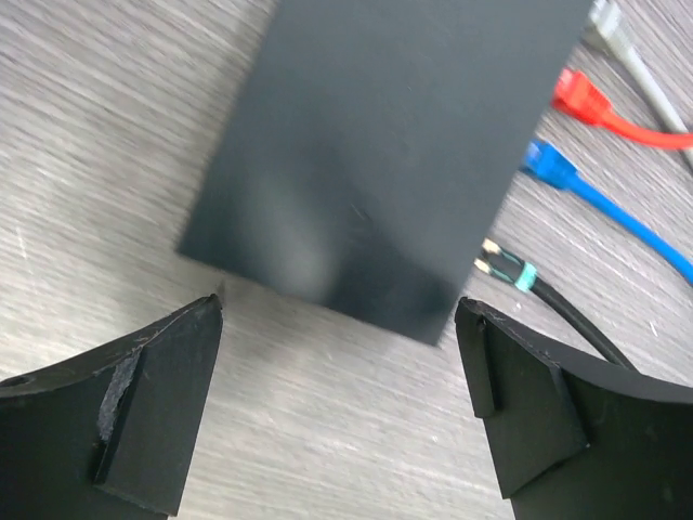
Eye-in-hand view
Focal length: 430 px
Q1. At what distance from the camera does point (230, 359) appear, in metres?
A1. 0.162 m

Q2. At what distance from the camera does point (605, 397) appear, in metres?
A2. 0.067 m

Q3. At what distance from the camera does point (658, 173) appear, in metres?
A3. 0.209 m

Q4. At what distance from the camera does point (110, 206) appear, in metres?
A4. 0.139 m

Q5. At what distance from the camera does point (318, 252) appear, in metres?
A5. 0.137 m

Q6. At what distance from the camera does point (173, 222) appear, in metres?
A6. 0.146 m

